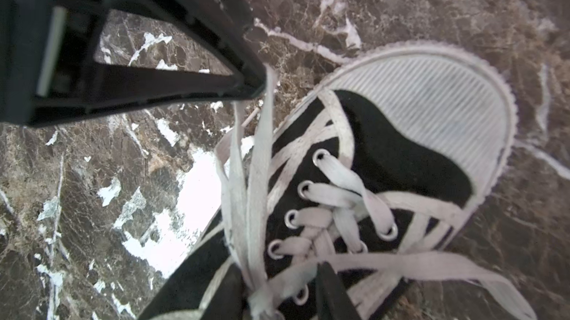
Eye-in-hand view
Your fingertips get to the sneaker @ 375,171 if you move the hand 0.045 m to the right, 0.024 m up and 0.032 m forward.
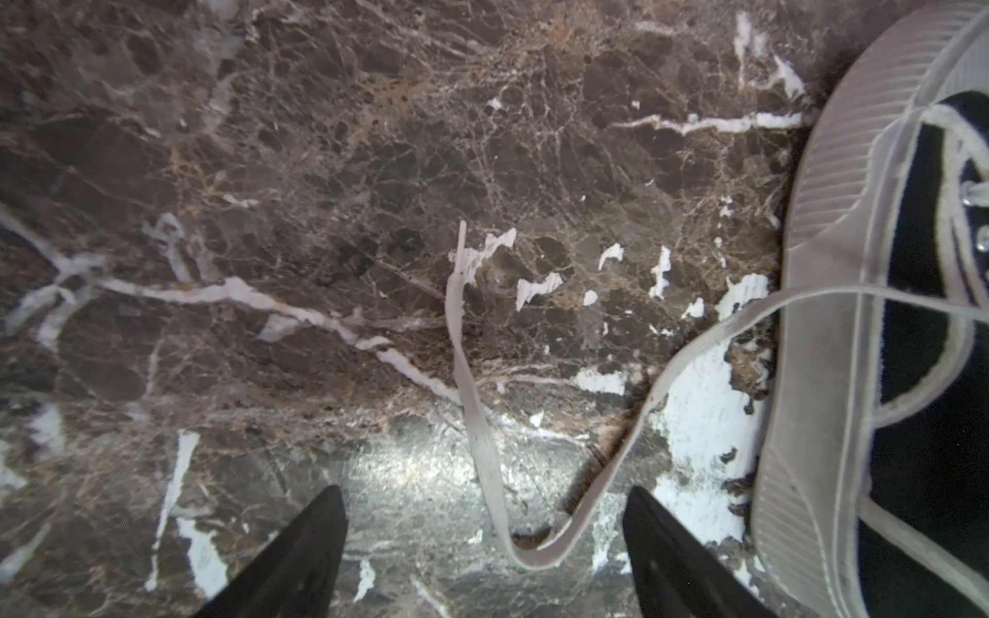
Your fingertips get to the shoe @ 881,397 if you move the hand 0.146 m to the right, 0.005 m up and 0.035 m forward.
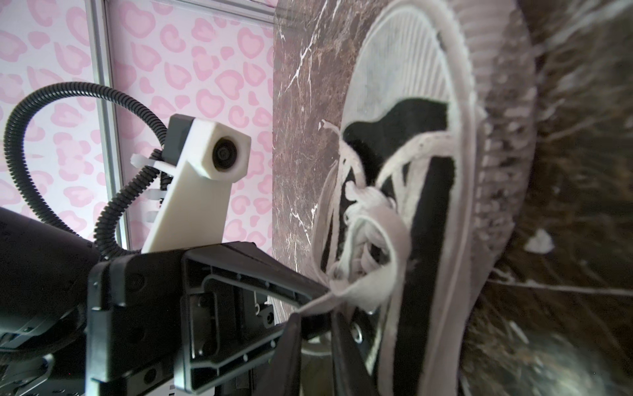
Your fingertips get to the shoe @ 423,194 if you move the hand 0.036 m to the right, 0.056 m up and 0.003 m forward.
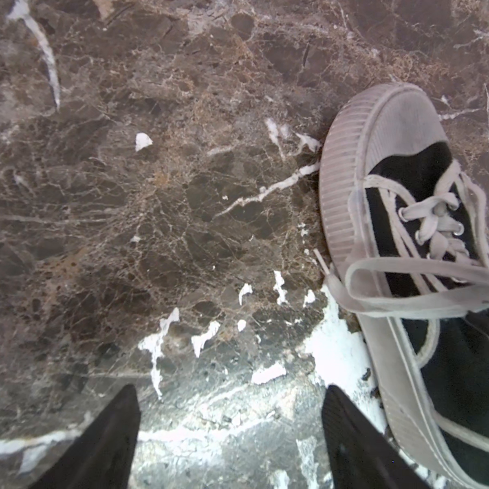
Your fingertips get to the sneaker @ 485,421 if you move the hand 0.138 m to the right, 0.056 m down and 0.027 m forward.
